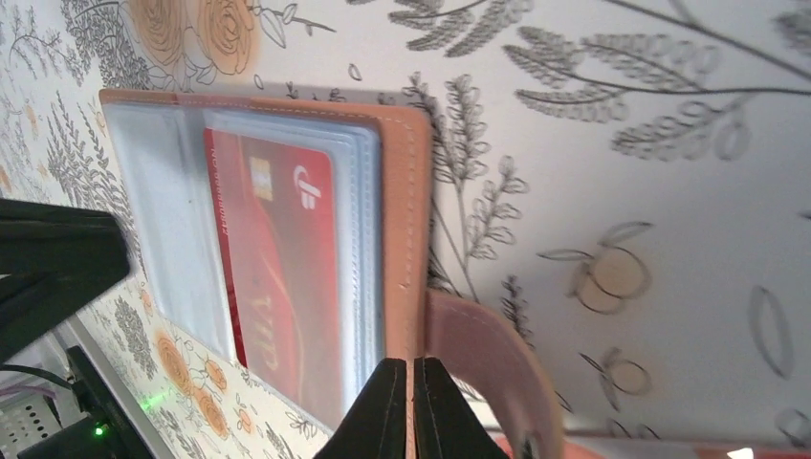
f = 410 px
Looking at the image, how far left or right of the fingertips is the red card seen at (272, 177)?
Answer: left: 3.8 centimeters
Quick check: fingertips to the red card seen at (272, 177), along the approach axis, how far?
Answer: 3.1 centimeters
